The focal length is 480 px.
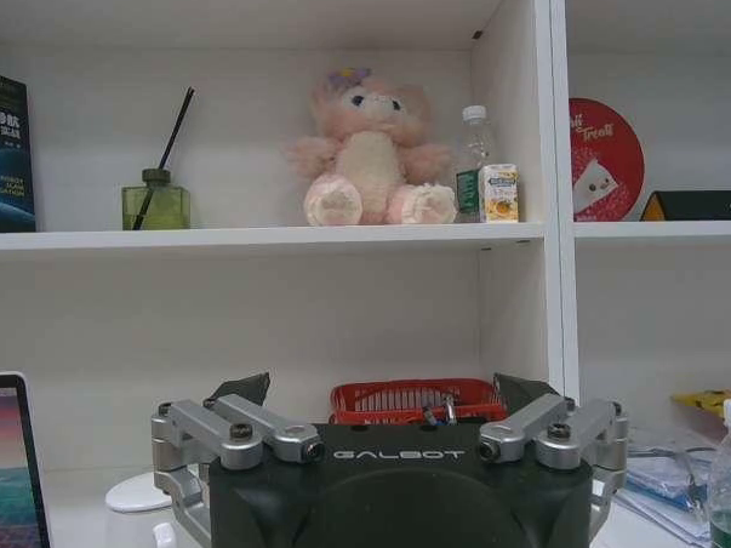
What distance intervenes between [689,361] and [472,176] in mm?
550

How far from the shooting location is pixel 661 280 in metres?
0.836

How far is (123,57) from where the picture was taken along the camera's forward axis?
2.438ft

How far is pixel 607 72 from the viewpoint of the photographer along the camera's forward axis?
0.828m

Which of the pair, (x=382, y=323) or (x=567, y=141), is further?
(x=382, y=323)

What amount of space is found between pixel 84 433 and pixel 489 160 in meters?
0.736

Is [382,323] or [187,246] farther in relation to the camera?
[382,323]

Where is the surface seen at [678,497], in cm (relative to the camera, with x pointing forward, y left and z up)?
(53.2, -35.1, -25.2)

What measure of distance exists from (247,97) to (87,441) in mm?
603

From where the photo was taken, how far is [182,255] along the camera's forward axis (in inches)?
26.24

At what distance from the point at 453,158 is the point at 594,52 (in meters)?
0.366

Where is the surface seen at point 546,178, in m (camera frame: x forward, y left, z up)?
(0.567, -0.216, 0.114)

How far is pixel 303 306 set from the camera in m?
0.767

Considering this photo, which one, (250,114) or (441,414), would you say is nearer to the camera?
(441,414)

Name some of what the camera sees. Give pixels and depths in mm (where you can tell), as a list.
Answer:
- red basket [421, 401]
- laptop screen [7, 466]: 409 mm

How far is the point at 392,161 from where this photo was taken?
67.8 centimetres

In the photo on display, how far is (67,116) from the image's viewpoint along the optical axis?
734 mm

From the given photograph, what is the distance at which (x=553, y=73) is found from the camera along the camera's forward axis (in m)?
0.570
